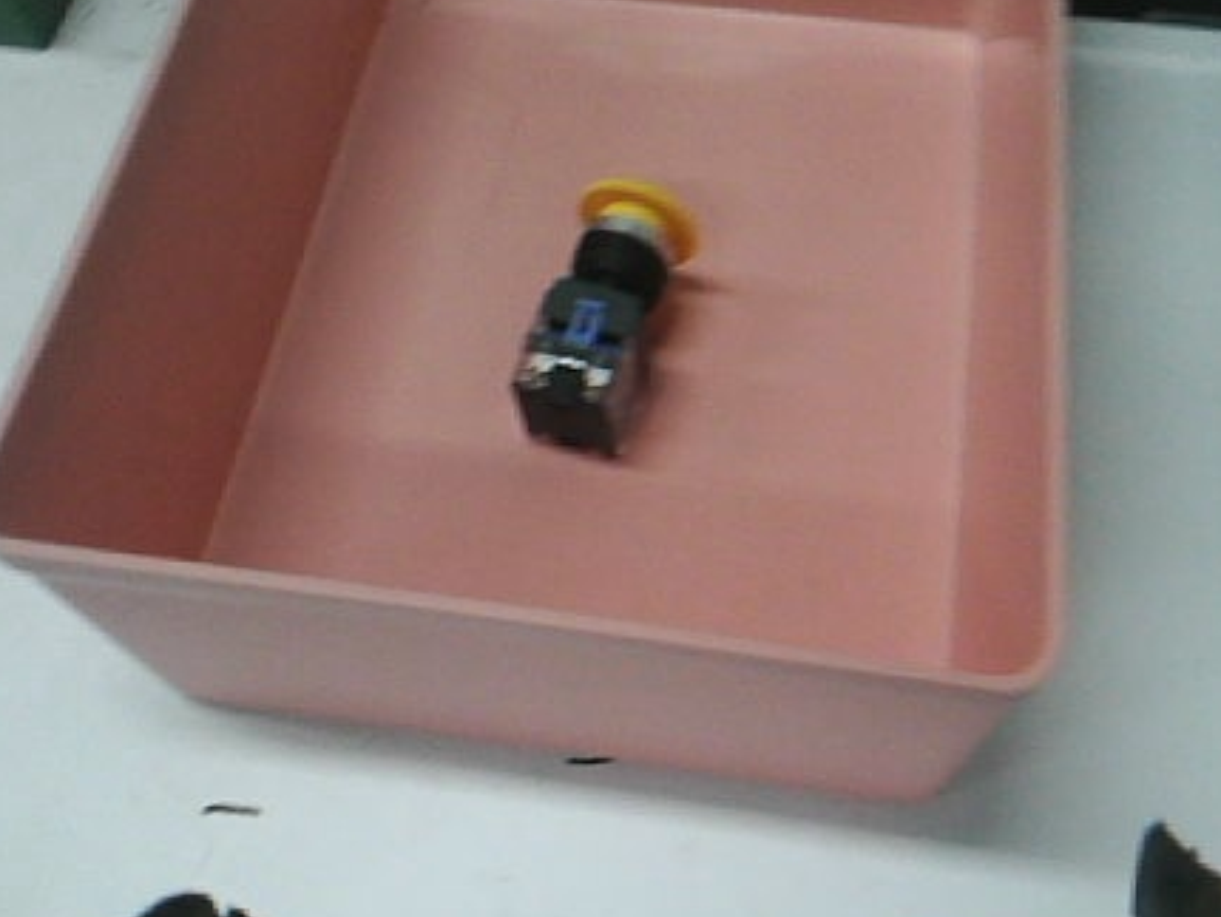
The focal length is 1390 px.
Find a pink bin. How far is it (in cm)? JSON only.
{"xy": [259, 458], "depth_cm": 42.3}
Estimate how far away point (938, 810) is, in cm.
37.7
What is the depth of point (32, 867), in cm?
37.4
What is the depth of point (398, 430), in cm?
42.7
